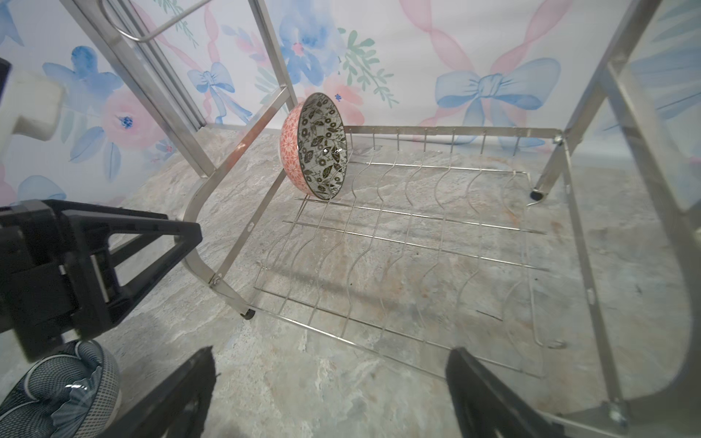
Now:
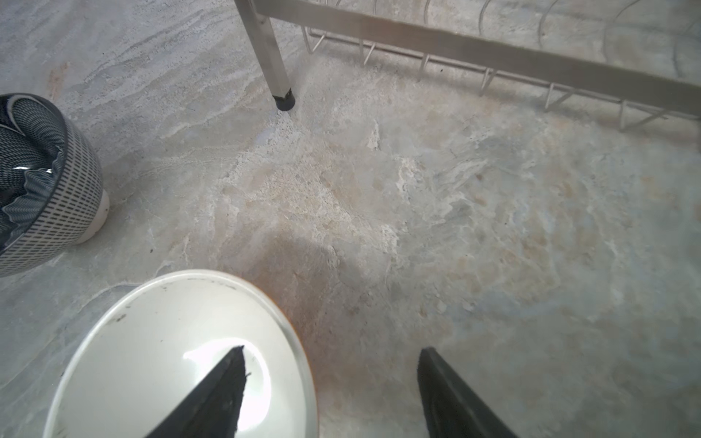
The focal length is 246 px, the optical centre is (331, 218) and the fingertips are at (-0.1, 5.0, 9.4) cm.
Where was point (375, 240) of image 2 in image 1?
[296, 436]
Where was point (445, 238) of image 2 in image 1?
[346, 434]
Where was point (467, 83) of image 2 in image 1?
[367, 293]
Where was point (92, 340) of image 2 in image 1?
out of view
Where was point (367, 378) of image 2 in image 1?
out of view
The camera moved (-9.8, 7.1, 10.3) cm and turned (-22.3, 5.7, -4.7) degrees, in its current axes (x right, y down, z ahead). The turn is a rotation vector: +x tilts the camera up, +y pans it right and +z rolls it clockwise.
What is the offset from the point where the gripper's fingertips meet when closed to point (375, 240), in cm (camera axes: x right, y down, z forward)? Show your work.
Same point in image 1: (296, 436)
Lens distortion: small
With the camera's turn undone = (296, 436) rotated by (22.3, -5.7, 4.7) degrees = (269, 303)
Parallax in x = 269 - 375 = -106 px
Pixels from centre = 269 - 331 = -62 px
Depth = (focal length * move right - pixels from centre * move ahead) / parallax = (246 * (-9.8) - (-62) * 10.3) / (-106) = (-2410.8 - (-638.6)) / (-106) = -1772.2 / (-106) = 16.7 cm
Right of the camera = (x - centre x) * depth / focal length = (375 - 331) * 16.7 / 246 = 3.0 cm
Down from the camera = (y - centre y) * depth / focal length = (240 - 218) * 16.7 / 246 = 1.5 cm
Offset = (right, down, depth) - fingertips = (3.0, 1.5, 16.7) - (-0.1, 5.0, 9.4) = (3.1, -3.5, 7.3) cm
Is that point where the fingertips would close? no
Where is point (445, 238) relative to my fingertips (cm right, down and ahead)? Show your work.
Same point in image 1: (346, 434)
Lens distortion: small
With the camera's turn undone = (346, 434) rotated by (22.3, -5.7, 4.7) degrees = (310, 302)
Parallax in x = 310 - 445 = -135 px
Pixels from centre = 310 - 331 = -21 px
Depth = (focal length * move right - pixels from centre * move ahead) / parallax = (246 * (-9.8) - (-21) * 10.3) / (-135) = (-2410.8 - (-216.3)) / (-135) = -2194.5 / (-135) = 16.3 cm
Right of the camera = (x - centre x) * depth / focal length = (445 - 331) * 16.3 / 246 = 7.6 cm
Down from the camera = (y - centre y) * depth / focal length = (238 - 218) * 16.3 / 246 = 1.3 cm
Offset = (right, down, depth) - fingertips = (7.6, 1.3, 16.3) - (-0.1, 5.0, 9.4) = (7.7, -3.7, 6.9) cm
Is that point where the fingertips would close? no
